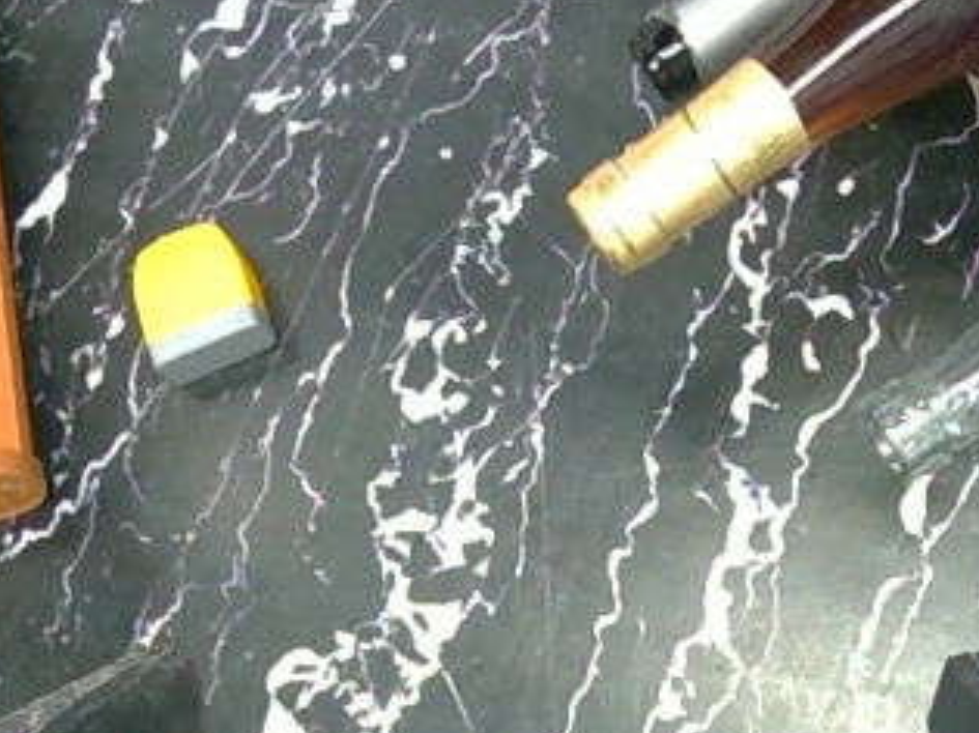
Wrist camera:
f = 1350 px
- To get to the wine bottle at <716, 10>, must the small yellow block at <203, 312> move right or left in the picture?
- Right.
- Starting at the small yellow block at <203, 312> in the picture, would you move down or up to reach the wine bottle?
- Up.
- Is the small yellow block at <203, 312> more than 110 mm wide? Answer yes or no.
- No.
